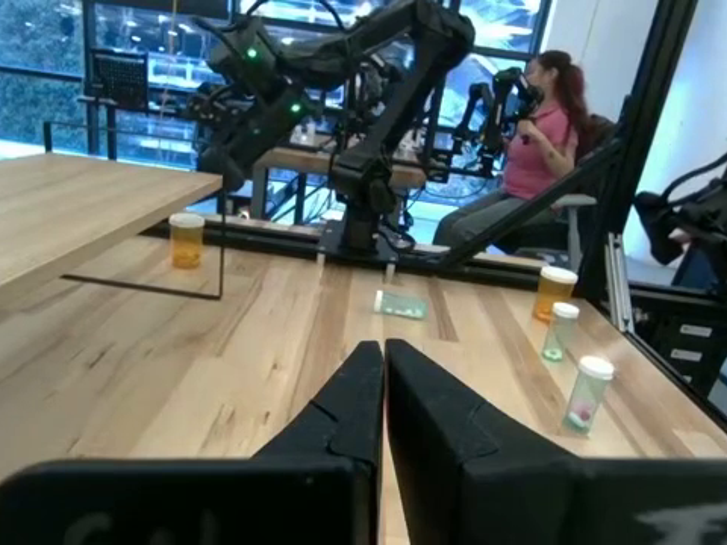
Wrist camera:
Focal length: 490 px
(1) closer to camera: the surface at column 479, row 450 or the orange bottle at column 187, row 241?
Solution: The surface at column 479, row 450.
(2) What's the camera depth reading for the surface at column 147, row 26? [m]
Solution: About 3.88 m.
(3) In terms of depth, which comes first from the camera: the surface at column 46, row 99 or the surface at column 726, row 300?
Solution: The surface at column 726, row 300.
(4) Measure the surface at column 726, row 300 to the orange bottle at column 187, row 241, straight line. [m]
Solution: About 0.82 m.
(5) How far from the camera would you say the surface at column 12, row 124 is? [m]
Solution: About 4.01 m.
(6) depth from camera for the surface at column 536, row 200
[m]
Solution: About 0.73 m.
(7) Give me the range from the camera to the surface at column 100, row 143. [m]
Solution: About 4.05 m.
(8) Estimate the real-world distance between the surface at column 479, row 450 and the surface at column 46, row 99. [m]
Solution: About 4.98 m.
